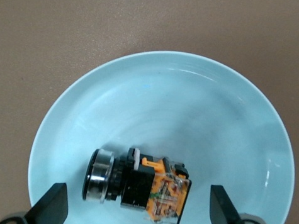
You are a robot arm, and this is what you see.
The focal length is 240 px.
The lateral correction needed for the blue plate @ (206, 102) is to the right.
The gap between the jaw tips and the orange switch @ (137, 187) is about 1.0 cm.
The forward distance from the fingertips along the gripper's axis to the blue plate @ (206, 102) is 2.2 cm.
